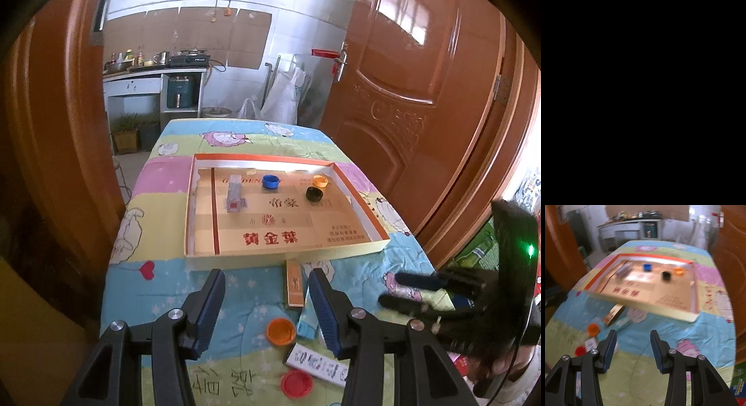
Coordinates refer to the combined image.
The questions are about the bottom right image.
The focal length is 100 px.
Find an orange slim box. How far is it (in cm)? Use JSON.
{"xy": [613, 314], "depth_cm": 21.6}
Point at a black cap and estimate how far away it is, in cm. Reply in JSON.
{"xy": [666, 276], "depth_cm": 26.6}
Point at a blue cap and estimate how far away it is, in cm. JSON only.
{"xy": [647, 267], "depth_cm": 31.0}
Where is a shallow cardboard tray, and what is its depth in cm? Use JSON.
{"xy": [689, 317], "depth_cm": 17.9}
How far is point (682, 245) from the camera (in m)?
0.476
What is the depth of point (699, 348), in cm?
15.5
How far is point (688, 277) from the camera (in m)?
0.269
